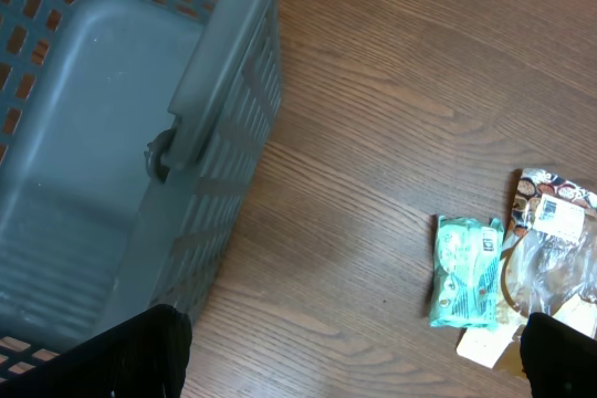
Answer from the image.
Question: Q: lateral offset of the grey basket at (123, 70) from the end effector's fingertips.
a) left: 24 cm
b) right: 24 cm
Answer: a

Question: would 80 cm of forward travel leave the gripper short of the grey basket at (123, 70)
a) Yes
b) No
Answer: b

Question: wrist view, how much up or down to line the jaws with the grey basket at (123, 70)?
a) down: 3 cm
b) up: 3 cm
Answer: b

